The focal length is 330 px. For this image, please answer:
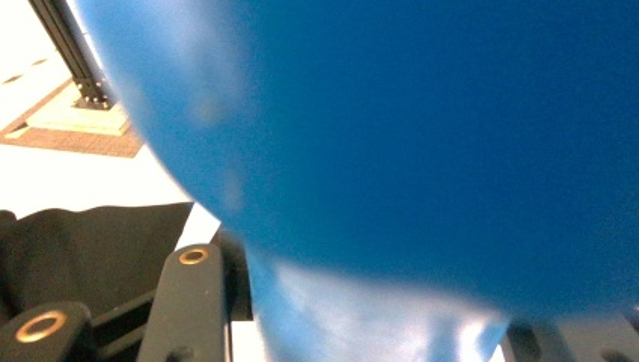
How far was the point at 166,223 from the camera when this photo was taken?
1.057ft

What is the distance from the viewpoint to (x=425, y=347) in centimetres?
7.1

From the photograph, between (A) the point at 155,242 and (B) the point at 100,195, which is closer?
(A) the point at 155,242

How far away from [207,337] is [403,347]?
42 millimetres

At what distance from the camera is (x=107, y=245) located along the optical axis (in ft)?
0.98

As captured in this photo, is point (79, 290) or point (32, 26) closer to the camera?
point (79, 290)

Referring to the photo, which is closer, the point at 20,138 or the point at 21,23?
the point at 20,138

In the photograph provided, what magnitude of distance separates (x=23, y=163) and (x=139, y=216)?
118.6 cm

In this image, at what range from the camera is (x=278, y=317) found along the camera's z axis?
0.250 ft

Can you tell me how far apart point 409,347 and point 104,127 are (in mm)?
1476

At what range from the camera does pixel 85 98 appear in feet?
4.48

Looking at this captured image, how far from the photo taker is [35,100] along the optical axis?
4.645 ft

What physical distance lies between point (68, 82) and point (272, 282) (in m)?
1.90

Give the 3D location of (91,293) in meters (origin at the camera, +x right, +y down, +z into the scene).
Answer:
(-0.188, 0.093, 0.268)

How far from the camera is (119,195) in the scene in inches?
41.10

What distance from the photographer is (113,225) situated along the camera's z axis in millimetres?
315

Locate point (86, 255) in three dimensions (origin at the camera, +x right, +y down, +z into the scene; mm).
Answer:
(-204, 66, 286)
